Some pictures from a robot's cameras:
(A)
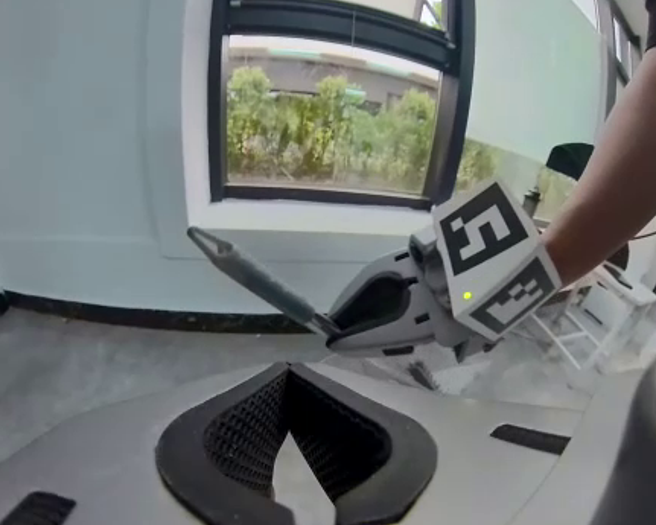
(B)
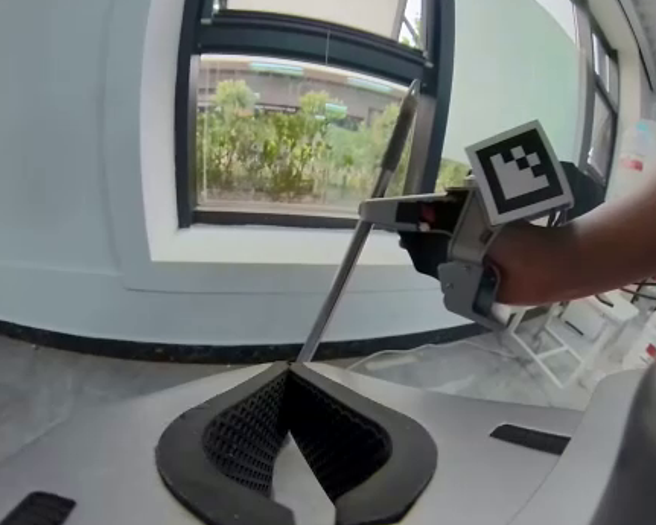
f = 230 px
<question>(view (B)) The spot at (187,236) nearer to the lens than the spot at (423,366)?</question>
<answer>yes</answer>
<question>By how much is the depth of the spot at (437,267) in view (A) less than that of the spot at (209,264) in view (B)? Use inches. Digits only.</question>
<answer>13.3</answer>
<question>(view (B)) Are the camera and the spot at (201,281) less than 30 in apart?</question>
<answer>yes</answer>
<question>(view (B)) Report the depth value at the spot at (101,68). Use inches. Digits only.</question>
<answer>9.5</answer>
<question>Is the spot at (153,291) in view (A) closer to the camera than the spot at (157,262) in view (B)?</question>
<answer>no</answer>
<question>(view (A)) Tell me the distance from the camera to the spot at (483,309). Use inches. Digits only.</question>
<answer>5.0</answer>
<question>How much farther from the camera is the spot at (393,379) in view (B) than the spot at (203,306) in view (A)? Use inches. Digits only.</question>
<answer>4.9</answer>
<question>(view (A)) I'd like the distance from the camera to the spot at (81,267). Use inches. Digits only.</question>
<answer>18.9</answer>
